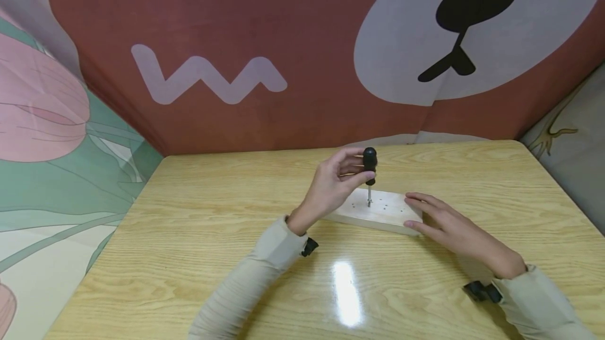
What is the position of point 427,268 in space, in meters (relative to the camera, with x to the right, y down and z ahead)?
(0.226, 0.193, 0.395)

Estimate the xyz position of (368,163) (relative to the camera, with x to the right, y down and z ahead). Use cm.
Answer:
(10.1, -1.1, 33.2)

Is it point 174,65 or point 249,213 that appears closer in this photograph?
point 174,65

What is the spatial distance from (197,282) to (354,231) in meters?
0.329

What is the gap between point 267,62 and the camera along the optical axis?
397mm

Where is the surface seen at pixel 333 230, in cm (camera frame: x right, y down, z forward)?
(6.9, 14.0, 46.3)

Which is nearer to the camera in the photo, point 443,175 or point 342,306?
point 342,306

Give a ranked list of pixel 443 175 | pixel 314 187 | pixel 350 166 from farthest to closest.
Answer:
pixel 443 175
pixel 350 166
pixel 314 187

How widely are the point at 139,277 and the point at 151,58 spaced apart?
481 mm

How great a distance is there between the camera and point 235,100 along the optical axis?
0.476 metres

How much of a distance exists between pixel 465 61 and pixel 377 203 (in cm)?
32.4

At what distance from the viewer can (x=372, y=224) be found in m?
0.454

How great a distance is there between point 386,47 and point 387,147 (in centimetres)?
31.0

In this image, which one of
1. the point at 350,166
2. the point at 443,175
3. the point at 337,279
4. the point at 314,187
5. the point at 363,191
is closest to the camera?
the point at 314,187

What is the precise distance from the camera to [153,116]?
0.555m

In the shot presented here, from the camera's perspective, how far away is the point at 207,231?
0.507 meters

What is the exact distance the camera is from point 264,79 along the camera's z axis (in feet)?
1.393

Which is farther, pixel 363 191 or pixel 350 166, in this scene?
pixel 363 191

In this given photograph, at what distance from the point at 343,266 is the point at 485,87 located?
1.525 feet

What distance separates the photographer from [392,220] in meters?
0.425

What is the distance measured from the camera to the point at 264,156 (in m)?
0.651

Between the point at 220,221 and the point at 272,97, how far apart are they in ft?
1.090

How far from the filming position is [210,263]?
45.8cm
